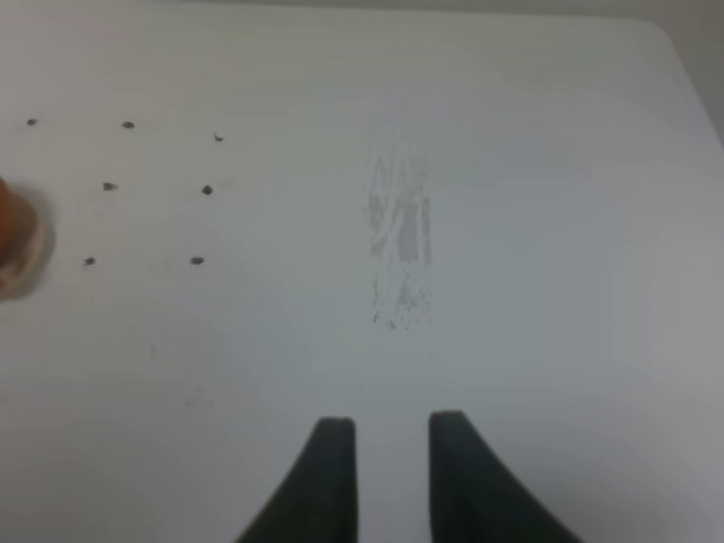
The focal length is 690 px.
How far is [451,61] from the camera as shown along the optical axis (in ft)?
2.007

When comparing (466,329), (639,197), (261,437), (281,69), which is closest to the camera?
(261,437)

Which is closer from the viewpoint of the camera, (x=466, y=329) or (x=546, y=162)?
(x=466, y=329)

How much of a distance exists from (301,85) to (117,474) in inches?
13.72

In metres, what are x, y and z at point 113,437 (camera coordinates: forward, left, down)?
(0.379, 0.137, 0.089)

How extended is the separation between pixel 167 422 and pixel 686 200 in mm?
393

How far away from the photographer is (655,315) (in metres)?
0.446

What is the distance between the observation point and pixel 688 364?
424 mm

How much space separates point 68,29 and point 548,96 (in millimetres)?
425

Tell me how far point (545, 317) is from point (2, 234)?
0.345 metres

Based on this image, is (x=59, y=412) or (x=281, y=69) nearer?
(x=59, y=412)

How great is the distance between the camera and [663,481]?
37.7cm

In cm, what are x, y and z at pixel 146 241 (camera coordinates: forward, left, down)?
(46.6, 14.7, -2.1)

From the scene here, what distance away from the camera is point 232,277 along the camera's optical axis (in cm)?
45.0

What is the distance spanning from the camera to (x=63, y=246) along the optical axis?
0.460 meters

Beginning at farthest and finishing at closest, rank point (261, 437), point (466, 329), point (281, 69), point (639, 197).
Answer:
point (281, 69) > point (639, 197) > point (466, 329) > point (261, 437)

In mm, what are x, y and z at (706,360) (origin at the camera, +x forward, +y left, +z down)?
(426, -209, 53)

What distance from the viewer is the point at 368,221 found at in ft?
1.597

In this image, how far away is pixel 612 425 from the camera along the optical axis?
0.396 meters

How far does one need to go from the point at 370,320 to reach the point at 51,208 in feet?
0.777

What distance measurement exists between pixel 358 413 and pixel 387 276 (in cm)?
10.2

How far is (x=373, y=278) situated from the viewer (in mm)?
455

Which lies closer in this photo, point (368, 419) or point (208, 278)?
point (368, 419)
